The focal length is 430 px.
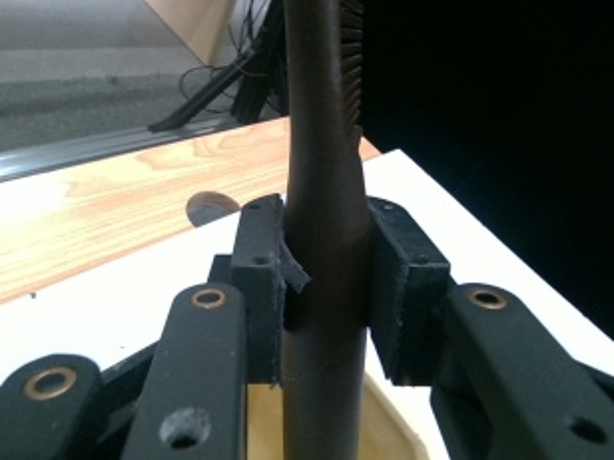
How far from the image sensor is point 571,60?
0.838 metres

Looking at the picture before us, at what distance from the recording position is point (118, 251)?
0.290 meters

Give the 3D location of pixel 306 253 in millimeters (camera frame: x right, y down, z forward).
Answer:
(0, 5, 90)

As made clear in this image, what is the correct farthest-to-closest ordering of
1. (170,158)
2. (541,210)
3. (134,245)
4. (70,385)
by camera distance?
1. (541,210)
2. (170,158)
3. (134,245)
4. (70,385)

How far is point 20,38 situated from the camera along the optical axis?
137.0 cm

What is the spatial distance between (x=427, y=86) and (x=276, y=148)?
714 mm

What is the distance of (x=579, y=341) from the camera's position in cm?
40.9

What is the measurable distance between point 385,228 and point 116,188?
0.944 ft

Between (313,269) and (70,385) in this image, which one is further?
(313,269)

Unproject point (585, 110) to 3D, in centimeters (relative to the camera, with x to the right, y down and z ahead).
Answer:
(51.8, -22.4, 84.3)

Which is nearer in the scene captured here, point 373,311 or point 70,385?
point 70,385

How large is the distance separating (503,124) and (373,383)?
3.046 feet

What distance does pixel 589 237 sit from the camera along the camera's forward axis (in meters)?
0.889

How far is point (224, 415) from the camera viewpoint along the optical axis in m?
0.050

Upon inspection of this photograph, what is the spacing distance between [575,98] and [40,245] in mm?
927

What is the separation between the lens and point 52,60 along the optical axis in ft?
4.490

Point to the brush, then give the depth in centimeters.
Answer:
(327, 216), 8.8 centimeters

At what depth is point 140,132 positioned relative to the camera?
4.363 ft
